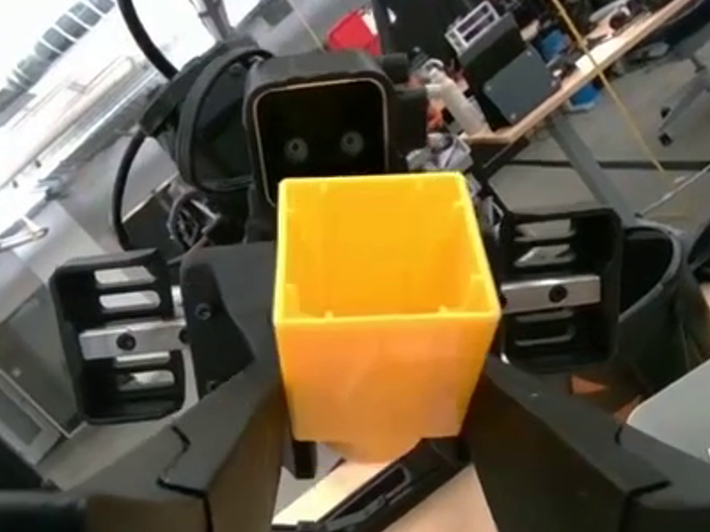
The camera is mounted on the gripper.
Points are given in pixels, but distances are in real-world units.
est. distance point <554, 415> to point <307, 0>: 501 centimetres
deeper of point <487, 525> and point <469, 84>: point <469, 84>
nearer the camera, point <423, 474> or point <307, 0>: point <423, 474>
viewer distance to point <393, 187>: 10 centimetres
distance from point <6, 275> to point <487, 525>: 510 centimetres
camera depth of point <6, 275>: 462 centimetres
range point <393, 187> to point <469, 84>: 228 centimetres
